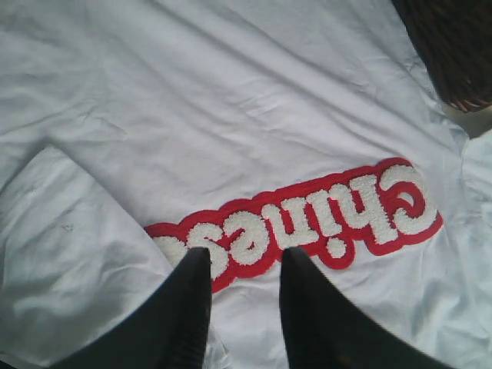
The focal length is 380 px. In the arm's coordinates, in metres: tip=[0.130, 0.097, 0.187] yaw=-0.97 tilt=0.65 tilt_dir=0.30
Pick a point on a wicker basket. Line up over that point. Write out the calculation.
Wicker basket: at (450, 31)
Going straight down, the gripper lands at: (188, 271)
Error right in the picture ≈ 0.272 m
Error up in the picture ≈ 0.259 m
Picture right, in the arm's axes = (cos(yaw), sin(yaw)) = (cos(-0.97), sin(-0.97)) = (0.565, -0.825)
Picture up, in the arm's axes = (-sin(yaw), cos(yaw)) = (0.825, 0.565)
Move = error right × picture right + error up × picture up = 0.272 × (0.565, -0.825) + 0.259 × (0.825, 0.565) = (0.367, -0.078) m
Target = tip + move = (0.130, 0.097) + (0.367, -0.078) = (0.497, 0.019) m
Distance to move = √(0.367² + (-0.078)²) = 0.375 m
Lined up before the move (within 0.02 m)? 0.375 ≥ 0.02, so no
